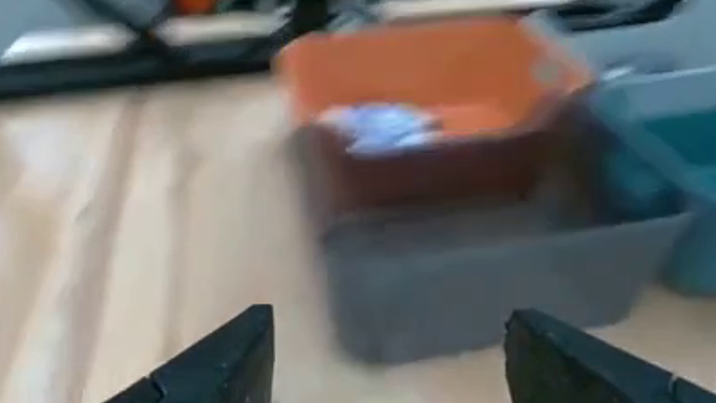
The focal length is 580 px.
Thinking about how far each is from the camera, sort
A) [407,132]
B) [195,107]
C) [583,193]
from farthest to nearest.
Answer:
[195,107] > [407,132] > [583,193]

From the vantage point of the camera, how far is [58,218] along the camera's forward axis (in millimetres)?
421

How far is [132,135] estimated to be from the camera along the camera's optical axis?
51.5 cm

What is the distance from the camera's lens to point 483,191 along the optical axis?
1.383ft

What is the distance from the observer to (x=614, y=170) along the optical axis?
0.360 metres

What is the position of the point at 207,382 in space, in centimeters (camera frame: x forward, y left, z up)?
(7.1, 1.9, -2.3)

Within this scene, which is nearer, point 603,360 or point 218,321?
point 603,360

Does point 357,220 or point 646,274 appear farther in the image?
point 357,220

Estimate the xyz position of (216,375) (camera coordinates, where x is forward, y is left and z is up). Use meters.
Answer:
(0.073, 0.018, -0.022)

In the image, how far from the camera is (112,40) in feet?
2.110

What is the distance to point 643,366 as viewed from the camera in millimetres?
79

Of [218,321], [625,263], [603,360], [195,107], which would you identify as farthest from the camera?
[195,107]

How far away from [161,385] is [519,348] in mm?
59

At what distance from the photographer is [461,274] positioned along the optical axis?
0.272 meters

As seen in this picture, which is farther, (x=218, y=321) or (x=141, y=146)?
(x=141, y=146)

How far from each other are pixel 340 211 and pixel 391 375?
0.133 metres

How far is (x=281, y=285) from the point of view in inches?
14.29

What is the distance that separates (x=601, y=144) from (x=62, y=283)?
35.4cm

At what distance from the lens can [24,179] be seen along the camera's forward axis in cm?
46.3

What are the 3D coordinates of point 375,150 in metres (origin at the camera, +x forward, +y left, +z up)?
(0.384, -0.010, 0.033)

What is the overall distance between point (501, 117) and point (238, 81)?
0.265 m

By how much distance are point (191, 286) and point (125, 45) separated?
381mm

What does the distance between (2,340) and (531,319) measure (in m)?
0.337
